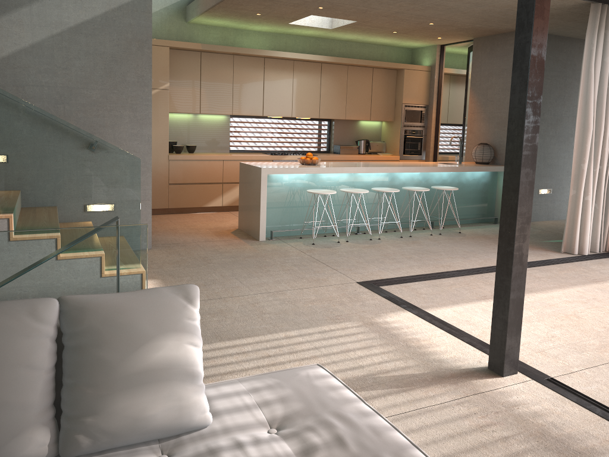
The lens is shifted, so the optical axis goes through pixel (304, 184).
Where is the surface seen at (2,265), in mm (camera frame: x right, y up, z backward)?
(-1242, -334, -2158)

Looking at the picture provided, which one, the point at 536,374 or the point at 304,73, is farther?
the point at 304,73

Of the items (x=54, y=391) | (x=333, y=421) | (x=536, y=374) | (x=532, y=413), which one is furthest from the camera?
(x=536, y=374)

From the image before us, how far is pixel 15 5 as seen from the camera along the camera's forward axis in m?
5.01

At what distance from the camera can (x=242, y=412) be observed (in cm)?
195

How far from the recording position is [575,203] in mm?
6268

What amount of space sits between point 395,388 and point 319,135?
23.4ft

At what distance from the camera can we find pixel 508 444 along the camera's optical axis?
247 centimetres

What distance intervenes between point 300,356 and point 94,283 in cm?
148

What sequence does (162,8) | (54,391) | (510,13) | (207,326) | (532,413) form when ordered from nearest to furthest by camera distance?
1. (54,391)
2. (532,413)
3. (207,326)
4. (510,13)
5. (162,8)

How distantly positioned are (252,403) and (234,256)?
12.2ft

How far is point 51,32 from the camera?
5.17 m

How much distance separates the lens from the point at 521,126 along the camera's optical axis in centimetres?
297

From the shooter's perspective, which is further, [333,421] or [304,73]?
[304,73]

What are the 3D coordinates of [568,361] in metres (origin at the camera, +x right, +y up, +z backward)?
(1.72, -1.15, -3.43)

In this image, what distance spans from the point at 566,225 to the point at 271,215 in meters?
3.60

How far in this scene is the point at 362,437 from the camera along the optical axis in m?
1.78

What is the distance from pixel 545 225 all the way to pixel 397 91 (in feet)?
11.3

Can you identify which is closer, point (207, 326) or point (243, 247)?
point (207, 326)

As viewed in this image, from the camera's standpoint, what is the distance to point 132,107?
5582 mm

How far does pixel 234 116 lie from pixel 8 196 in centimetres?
523

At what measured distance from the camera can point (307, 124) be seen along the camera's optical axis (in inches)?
379

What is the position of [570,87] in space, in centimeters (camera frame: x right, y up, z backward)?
(429, 157, -848)
